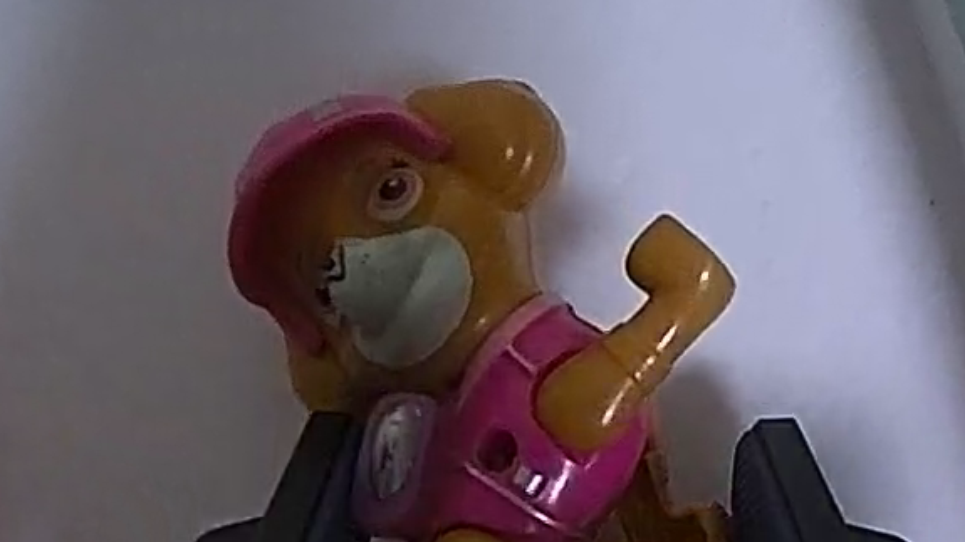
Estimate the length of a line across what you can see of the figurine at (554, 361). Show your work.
Real size ≈ 4.3 cm
Edges: (362, 445), (732, 285)
Size in pixels = √((732 - 362)² + (445 - 285)²) = 403 px
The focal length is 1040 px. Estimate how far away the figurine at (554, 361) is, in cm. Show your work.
Depth = focal length · real size / size in pixels = 1040 · 4.3 / 403 = 11.1 cm
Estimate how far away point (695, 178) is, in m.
0.148
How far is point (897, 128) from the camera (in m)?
0.146
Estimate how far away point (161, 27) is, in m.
0.176
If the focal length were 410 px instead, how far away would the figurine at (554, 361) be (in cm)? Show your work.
Depth = focal length · real size / size in pixels = 410 · 4.3 / 403 = 4.4 cm
